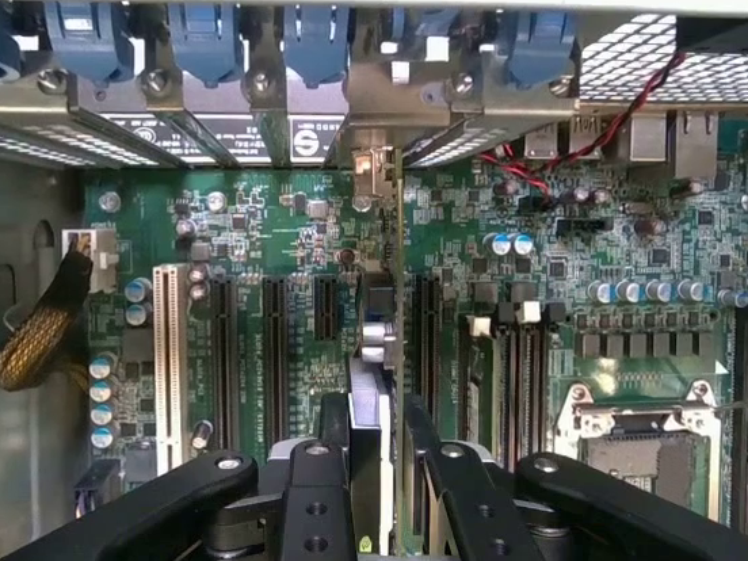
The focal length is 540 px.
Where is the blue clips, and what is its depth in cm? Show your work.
Pixel: (316, 38)
Edges: (282, 44), (346, 47)
Apparent span = sqrt((346 - 282)^2 + (47 - 44)^2) = 64 px
Real span: about 1.1 cm
Distance from the camera = focal length * real span / apparent span = 540 * 1.1 / 64 = 9.3 cm
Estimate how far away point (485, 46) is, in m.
0.104
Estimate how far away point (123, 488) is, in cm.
20.9
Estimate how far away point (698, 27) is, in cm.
8.7
